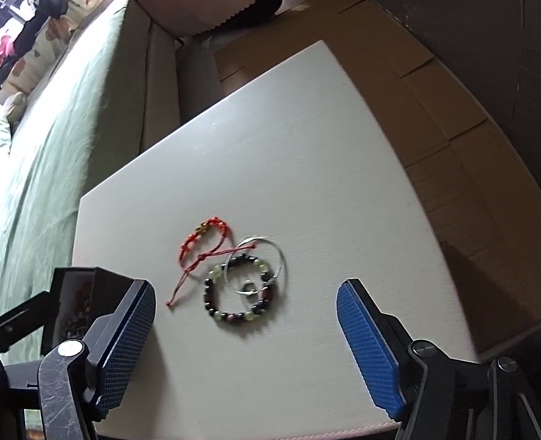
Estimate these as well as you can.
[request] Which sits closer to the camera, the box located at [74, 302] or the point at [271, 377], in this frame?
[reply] Should be the point at [271, 377].
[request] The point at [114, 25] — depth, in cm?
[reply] 90.2 cm.
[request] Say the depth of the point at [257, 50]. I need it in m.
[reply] 1.119 m.
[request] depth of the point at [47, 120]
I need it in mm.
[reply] It's about 841 mm away.
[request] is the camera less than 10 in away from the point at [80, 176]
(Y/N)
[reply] N.
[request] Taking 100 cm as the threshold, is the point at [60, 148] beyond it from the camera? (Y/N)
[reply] N.
